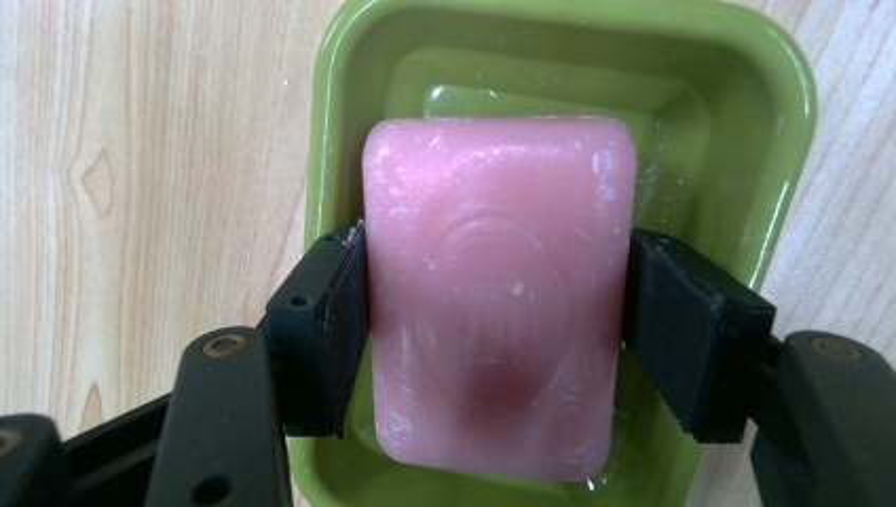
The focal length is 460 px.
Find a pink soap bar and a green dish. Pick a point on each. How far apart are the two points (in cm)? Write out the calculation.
Pink soap bar: pixel (499, 195), depth ≈ 7.4 cm
Green dish: pixel (689, 68), depth ≈ 9.0 cm
Offset in the image plane ≈ 4.8 cm
Depth offset = 9.0 − 7.4 = 1.6 cm
Distance = √(offset in the image plane² + depth offset²) = √(4.8² + 1.6²) = 5.1 cm
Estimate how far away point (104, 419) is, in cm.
16.8
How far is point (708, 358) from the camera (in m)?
0.068
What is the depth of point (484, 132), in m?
0.074
